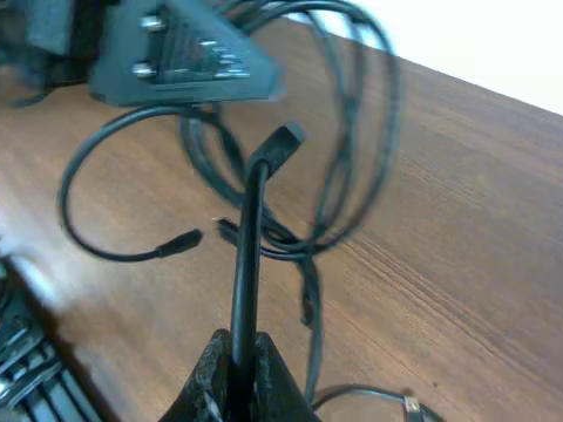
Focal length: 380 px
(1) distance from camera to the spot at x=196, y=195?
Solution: 560 millimeters
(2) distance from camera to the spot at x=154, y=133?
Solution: 647 millimeters
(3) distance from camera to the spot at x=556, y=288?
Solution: 458 millimeters
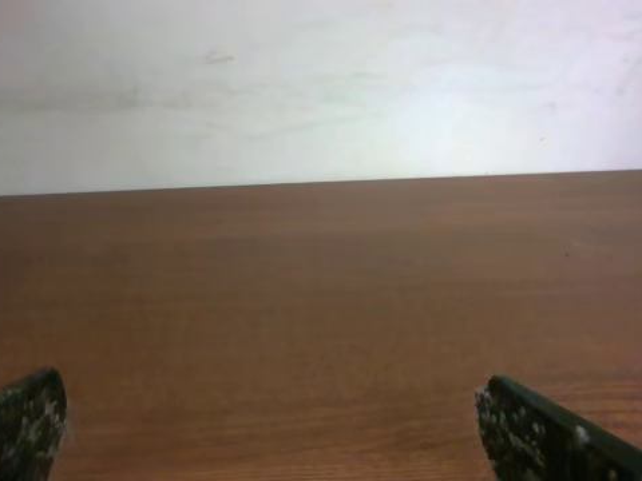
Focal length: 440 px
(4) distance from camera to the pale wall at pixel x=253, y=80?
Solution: 549 millimeters
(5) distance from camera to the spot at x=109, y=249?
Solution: 460 millimeters
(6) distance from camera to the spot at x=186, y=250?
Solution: 464 millimeters
